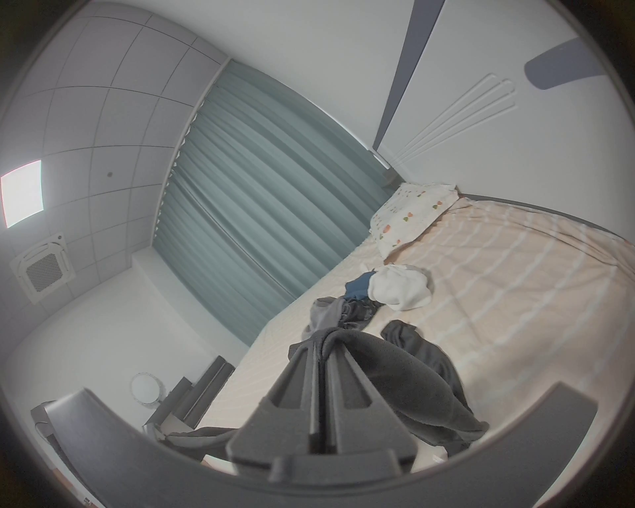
Estimate depth: the surface at (235, 329).

2.66 meters, roughly.

Which is closer to where the photo was taken from, the surface at (167, 326) or the surface at (217, 132)?

The surface at (217, 132) is closer.

Estimate, in the real 3D scene, the distance from the surface at (364, 181) to the surface at (348, 175).

Best guess: 0.16 meters.

Is it the surface at (364, 181) or the surface at (227, 329) that's closer to the camera?

the surface at (364, 181)

Which is the more faraway one, the surface at (348, 175) or the surface at (173, 362)?

The surface at (173, 362) is deeper.

Say how far the surface at (217, 132) is from the surface at (227, 329).

My estimate is 3.03 meters.

